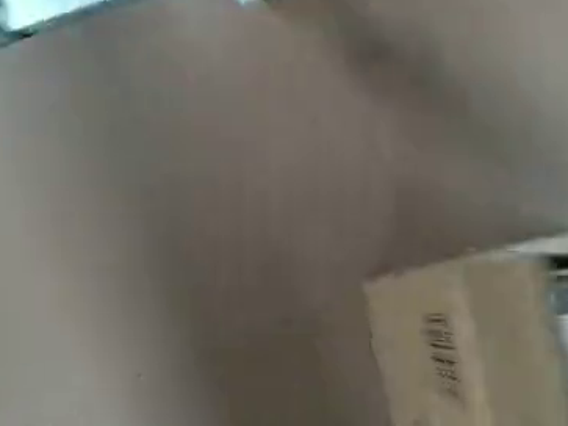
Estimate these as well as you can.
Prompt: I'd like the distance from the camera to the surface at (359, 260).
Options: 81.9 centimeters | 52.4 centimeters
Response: 52.4 centimeters

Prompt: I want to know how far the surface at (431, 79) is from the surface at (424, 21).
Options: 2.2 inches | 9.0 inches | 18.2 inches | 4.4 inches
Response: 2.2 inches

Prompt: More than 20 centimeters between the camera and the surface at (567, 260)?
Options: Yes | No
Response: Yes

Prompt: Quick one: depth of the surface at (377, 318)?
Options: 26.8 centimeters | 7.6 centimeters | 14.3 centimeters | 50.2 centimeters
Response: 50.2 centimeters

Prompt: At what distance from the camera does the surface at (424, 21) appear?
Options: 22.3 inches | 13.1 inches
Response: 22.3 inches

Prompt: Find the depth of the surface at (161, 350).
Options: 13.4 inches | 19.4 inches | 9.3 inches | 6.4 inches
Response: 19.4 inches

